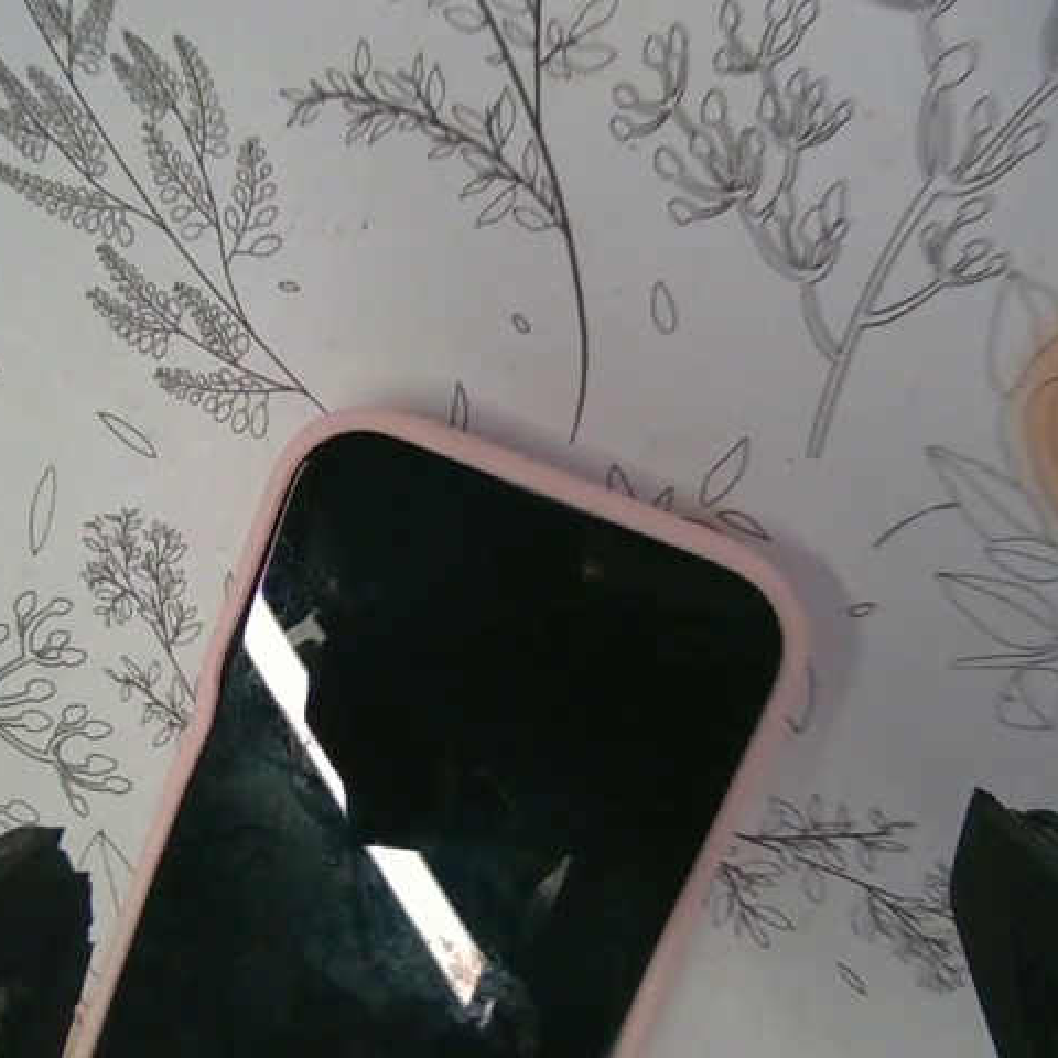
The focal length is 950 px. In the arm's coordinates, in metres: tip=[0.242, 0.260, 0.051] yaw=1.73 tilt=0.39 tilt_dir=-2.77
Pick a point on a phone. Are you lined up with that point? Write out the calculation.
Phone: at (463, 728)
Going straight down, the gripper lands at: (562, 779)
Error right in the image ≈ -0.013 m
Error up in the image ≈ 0.007 m
Image right, in the arm's axes = (cos(yaw), sin(yaw)) = (cos(1.73), sin(1.73)) = (-0.159, 0.987)
Image up, in the arm's axes = (-sin(yaw), cos(yaw)) = (-0.987, -0.159)
Move = error right × image right + error up × image up = -0.013 × (-0.159, 0.987) + 0.007 × (-0.987, -0.159) = (-0.005, -0.014) m
Goal = tip + move = (0.242, 0.260) + (-0.005, -0.014) = (0.237, 0.246) m
Length of the move = √((-0.005)² + (-0.014)²) = 0.015 m
Lined up (within 0.02 m)? 0.015 < 0.02, so yes
